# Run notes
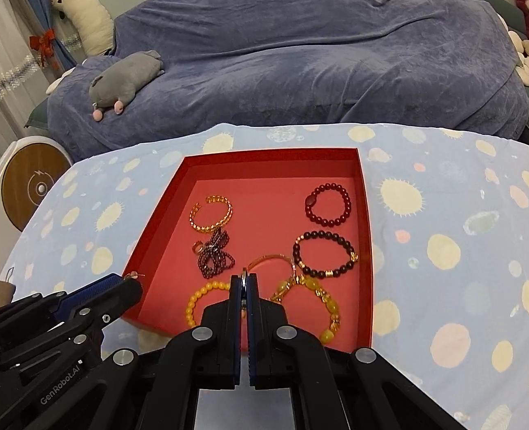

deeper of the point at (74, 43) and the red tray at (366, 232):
point at (74, 43)
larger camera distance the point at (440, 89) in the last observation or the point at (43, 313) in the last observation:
point at (440, 89) in the last observation
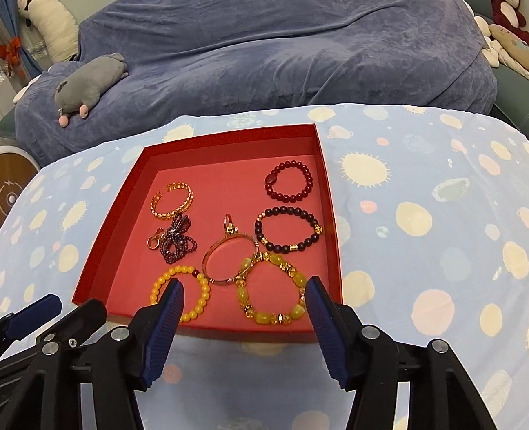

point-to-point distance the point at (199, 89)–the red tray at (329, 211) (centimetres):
74.2
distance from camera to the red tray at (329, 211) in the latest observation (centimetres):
22.4
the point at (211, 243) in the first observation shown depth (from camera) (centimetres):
29.0
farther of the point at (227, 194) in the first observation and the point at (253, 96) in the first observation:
point at (253, 96) in the first observation
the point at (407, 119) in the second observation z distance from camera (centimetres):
36.8
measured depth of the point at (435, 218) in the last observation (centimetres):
24.2
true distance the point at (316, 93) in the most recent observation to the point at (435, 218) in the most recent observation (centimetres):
65.7
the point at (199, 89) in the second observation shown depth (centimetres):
76.8
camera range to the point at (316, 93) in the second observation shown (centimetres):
76.0
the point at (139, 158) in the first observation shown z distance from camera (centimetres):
48.1
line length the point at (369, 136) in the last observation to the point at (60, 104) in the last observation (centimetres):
119.0
